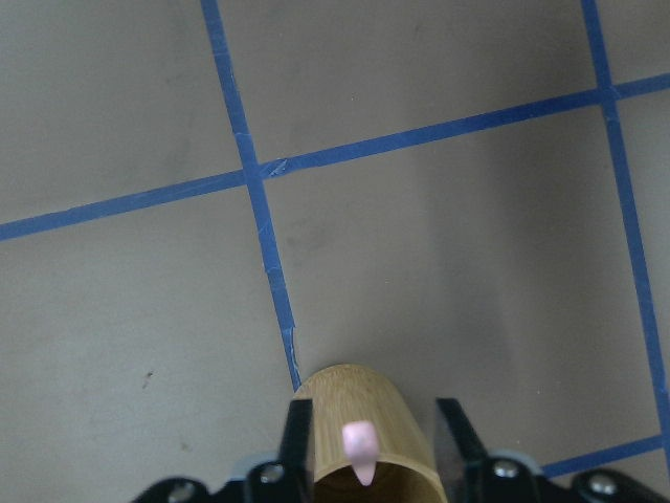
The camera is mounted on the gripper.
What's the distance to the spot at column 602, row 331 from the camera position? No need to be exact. 33 cm
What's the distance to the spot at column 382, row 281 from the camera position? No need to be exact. 32 cm
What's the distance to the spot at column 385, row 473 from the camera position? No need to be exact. 30 cm
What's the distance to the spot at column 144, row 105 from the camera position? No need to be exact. 30 cm
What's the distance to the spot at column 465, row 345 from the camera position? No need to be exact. 32 cm
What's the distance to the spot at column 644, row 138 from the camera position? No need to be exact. 32 cm
